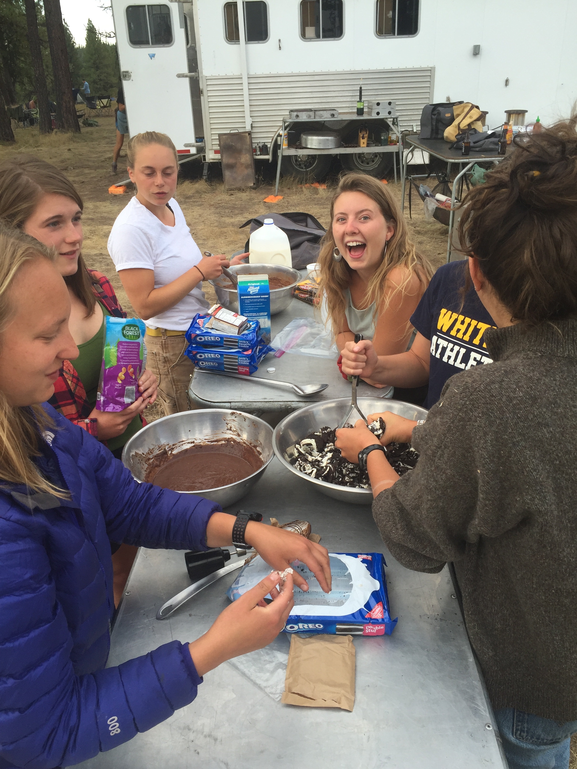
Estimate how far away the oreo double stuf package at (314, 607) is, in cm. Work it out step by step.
Edges: (227, 594), (387, 590)
True span ≈ 36.9 cm
Span in the image = √((387 − 227)² + (594 − 590)²) = 160 px
Focal length ≈ 540 px
Depth = focal length × true span / span in the image = 540 × 36.9 / 160 = 124.5 cm
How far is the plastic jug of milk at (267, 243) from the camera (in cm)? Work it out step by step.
Edges: (270, 218), (270, 264)
True span ≈ 27.9 cm
Span in the image = 264 − 218 = 46 px
Depth = focal length × true span / span in the image = 540 × 27.9 / 46 = 327.5 cm
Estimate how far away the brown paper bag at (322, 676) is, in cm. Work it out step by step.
Edges: (317, 634), (317, 707)
True span ≈ 15.4 cm
Span in the image = 707 − 634 = 73 px
Depth = focal length × true span / span in the image = 540 × 15.4 / 73 = 113.9 cm
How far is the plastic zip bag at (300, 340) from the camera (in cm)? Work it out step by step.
Edges: (269, 343), (336, 346)
True span ≈ 34.3 cm
Span in the image = √((336 − 269)² + (346 − 343)²) = 67 px
Depth = focal length × true span / span in the image = 540 × 34.3 / 67 = 276.4 cm
